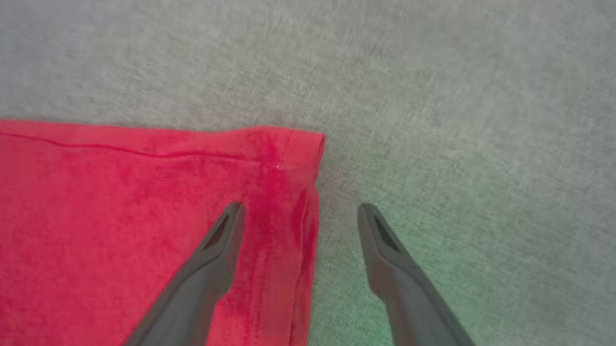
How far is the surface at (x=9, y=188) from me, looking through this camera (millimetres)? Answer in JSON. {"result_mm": 111}
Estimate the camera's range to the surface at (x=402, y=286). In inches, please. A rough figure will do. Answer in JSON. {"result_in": 3}
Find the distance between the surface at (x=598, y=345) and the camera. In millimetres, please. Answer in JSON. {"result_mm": 116}
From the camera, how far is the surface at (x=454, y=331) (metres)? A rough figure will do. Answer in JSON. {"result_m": 0.07}
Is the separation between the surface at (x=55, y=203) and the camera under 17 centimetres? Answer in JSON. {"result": true}
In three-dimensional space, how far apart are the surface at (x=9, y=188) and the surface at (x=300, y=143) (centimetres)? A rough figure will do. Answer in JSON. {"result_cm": 12}
